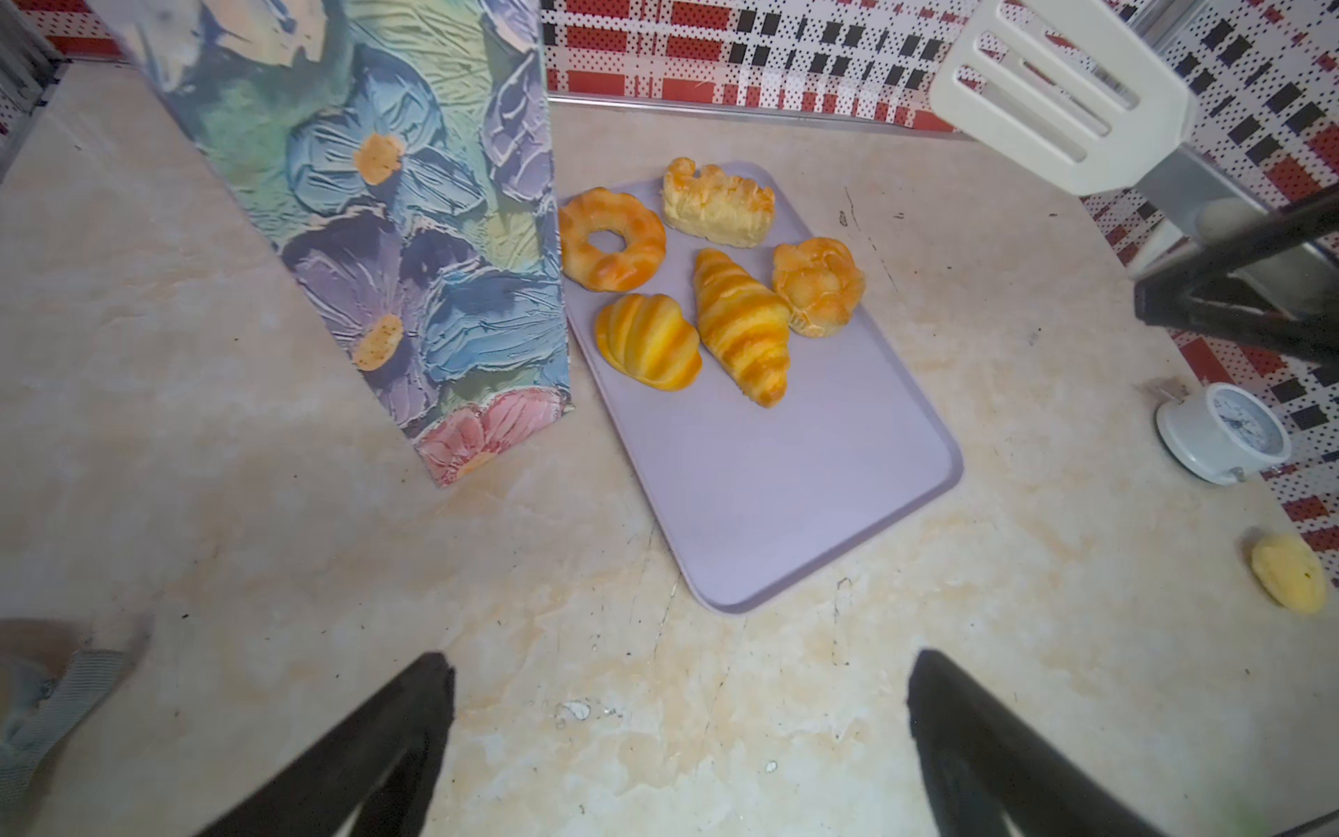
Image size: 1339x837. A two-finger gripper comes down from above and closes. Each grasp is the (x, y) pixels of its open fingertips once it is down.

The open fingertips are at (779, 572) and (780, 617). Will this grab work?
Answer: Yes

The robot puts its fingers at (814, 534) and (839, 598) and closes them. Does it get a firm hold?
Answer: Yes

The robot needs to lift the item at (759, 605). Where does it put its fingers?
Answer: [[804, 539], [829, 604]]

